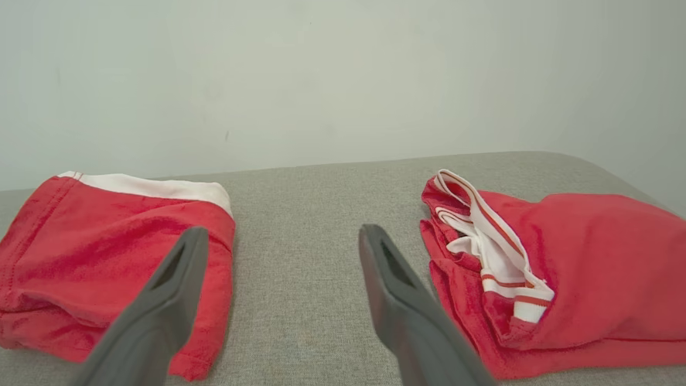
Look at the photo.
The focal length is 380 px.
The depth of pixel <172, 164> is 650 millimetres.
Given pixel <44, 96> and pixel <508, 383>, the farther one from the lens is pixel <44, 96>.
The distance separating pixel <237, 99> and pixel <512, 21> is roughly 439 millimetres.
